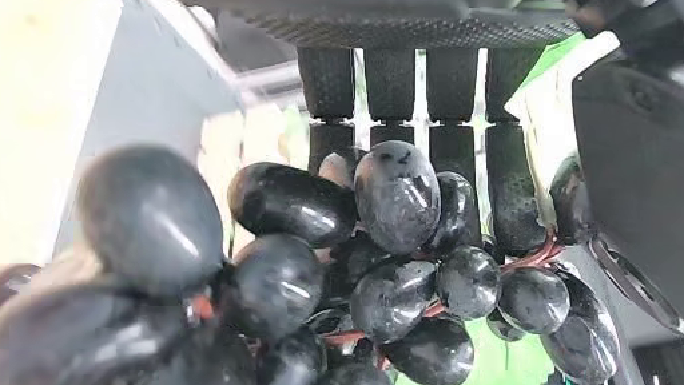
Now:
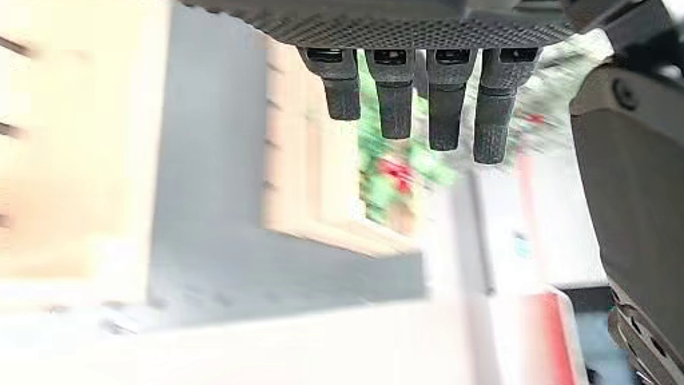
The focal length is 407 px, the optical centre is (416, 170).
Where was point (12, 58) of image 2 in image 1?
out of view
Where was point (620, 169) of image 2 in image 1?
on the gripper
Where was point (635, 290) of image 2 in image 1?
on the gripper
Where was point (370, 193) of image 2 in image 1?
hidden
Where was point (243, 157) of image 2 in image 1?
hidden
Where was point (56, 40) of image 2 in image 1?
out of view
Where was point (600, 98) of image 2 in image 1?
on the gripper
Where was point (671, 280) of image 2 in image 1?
on the gripper
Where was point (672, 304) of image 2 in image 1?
on the gripper
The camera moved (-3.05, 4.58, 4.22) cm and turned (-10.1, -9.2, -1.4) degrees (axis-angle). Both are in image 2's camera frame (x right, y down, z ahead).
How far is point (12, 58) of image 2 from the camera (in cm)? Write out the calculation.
In image 1: out of view, so can't triangulate
Depth by eye: about 31.3 cm
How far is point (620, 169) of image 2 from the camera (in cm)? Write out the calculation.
In image 1: it moves with the camera, so can't triangulate
Depth by eye: about 7.7 cm
